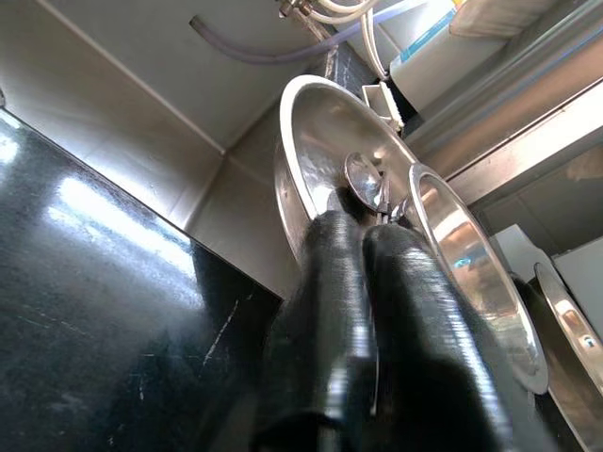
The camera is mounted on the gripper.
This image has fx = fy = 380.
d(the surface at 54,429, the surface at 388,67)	0.463 m
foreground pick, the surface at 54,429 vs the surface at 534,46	the surface at 54,429
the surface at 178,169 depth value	0.494 m
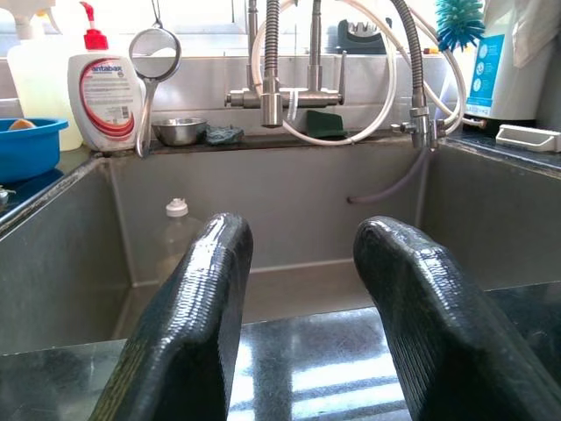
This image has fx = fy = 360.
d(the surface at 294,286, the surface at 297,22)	0.420 m
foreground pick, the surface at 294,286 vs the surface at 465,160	the surface at 465,160
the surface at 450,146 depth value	0.542 m
